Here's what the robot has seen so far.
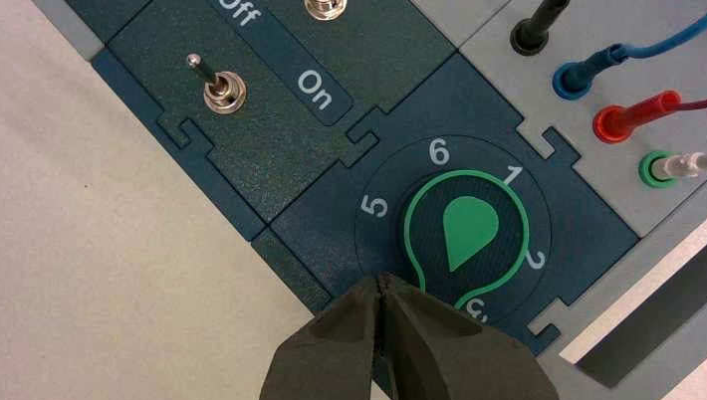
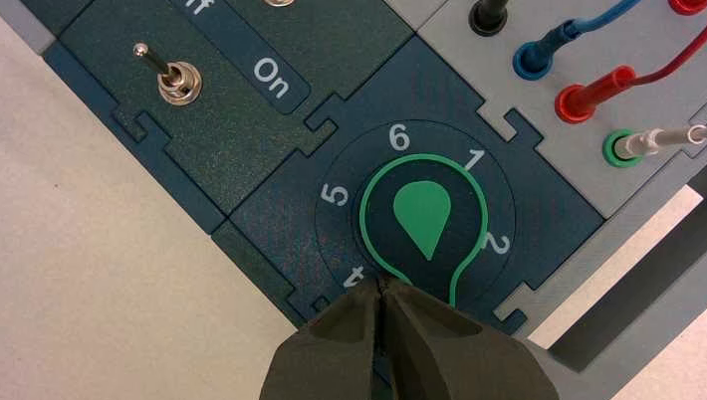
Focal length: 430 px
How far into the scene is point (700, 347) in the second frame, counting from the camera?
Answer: 23.2 cm.
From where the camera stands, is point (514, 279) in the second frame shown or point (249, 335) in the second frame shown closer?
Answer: Point (514, 279) in the second frame shown.
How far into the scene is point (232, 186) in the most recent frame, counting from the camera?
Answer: 16.0 cm.
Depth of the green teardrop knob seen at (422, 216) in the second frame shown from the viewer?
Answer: 13.5 cm.
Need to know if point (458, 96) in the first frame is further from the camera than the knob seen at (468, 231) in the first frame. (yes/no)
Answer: Yes.
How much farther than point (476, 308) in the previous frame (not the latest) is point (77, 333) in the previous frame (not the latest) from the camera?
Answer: 9.6 cm.
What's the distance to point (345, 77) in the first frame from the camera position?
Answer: 16.5 cm.
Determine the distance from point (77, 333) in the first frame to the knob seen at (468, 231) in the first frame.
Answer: 24.6 cm.
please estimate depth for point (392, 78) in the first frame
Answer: 16.4 cm.
